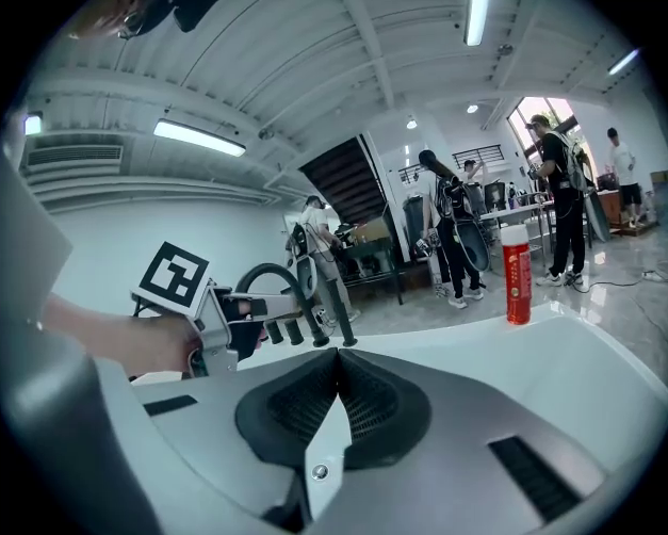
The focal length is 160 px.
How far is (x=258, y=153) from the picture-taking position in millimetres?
2667

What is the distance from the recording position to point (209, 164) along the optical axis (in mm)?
2360

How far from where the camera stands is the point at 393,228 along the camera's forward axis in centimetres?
280.9

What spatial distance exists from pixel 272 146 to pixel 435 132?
10.094 ft

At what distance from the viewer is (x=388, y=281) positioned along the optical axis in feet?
8.96

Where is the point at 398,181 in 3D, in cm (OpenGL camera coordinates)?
(144.0, 189.9, -316.2)

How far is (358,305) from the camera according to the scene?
106.37 inches

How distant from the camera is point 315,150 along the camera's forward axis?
2910 mm

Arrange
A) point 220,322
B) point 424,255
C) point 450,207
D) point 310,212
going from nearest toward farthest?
point 220,322 < point 450,207 < point 310,212 < point 424,255

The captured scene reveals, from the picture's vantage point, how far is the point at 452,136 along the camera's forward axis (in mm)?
2655

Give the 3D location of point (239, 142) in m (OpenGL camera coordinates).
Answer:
(-1.684, 2.200, -2.157)

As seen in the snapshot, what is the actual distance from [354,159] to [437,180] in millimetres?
2763

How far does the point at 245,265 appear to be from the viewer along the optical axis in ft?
11.52

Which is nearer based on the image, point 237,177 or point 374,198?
point 237,177

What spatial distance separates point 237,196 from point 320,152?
217.3cm

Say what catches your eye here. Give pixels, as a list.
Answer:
- window [523,111]

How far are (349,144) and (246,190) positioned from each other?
8.437ft

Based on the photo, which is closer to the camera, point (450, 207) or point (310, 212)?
point (450, 207)
